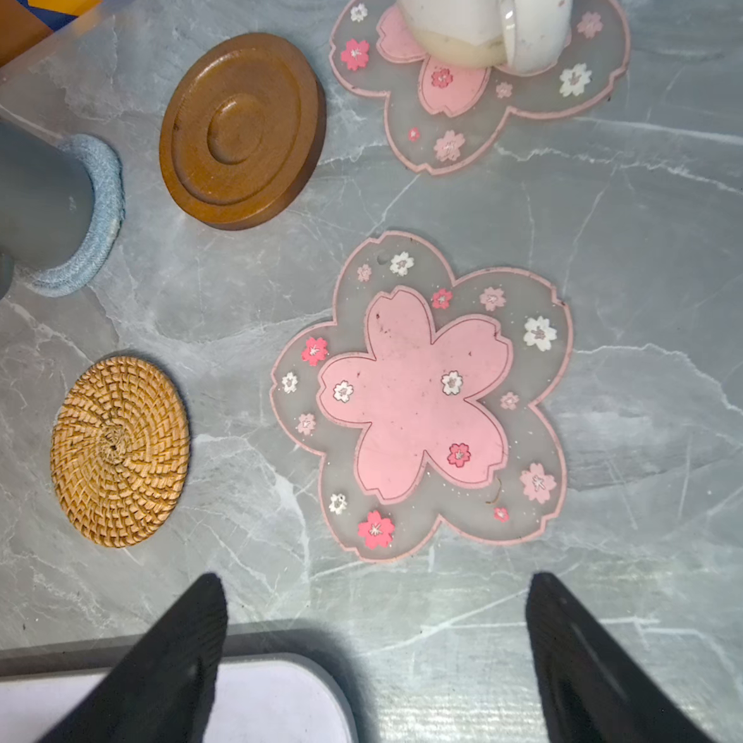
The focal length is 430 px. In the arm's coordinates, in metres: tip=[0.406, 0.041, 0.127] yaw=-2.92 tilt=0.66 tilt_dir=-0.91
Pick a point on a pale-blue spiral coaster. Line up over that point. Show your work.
Pale-blue spiral coaster: at (105, 201)
Going straight down, the gripper lands at: (453, 500)
Gap right in the picture ≈ -0.227 m
Gap up in the picture ≈ 0.167 m
Picture right, in the arm's axes = (cos(yaw), sin(yaw)) = (cos(-2.92), sin(-2.92)) = (-0.976, -0.220)
Picture up, in the arm's axes = (-sin(yaw), cos(yaw)) = (0.220, -0.976)
Move = gap right × picture right + gap up × picture up = -0.227 × (-0.976, -0.220) + 0.167 × (0.220, -0.976) = (0.258, -0.113) m
New position = tip + move = (0.406, 0.041) + (0.258, -0.113) = (0.664, -0.072) m
Length of the move = √(0.258² + (-0.113)²) = 0.282 m
Lined up before the move (within 0.02 m)? 0.282 ≥ 0.02, so no
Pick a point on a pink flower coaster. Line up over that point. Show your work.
Pink flower coaster: at (472, 114)
Going straight down, the gripper lands at: (453, 500)
Gap right in the picture ≈ 0.013 m
Gap up in the picture ≈ 0.179 m
Picture right, in the arm's axes = (cos(yaw), sin(yaw)) = (cos(-2.92), sin(-2.92)) = (-0.976, -0.220)
Picture up, in the arm's axes = (-sin(yaw), cos(yaw)) = (0.220, -0.976)
Move = gap right × picture right + gap up × picture up = 0.013 × (-0.976, -0.220) + 0.179 × (0.220, -0.976) = (0.027, -0.178) m
New position = tip + move = (0.406, 0.041) + (0.027, -0.178) = (0.433, -0.137) m
Length of the move = √(0.027² + (-0.178)²) = 0.180 m
Lined up before the move (within 0.02 m)? 0.180 ≥ 0.02, so no
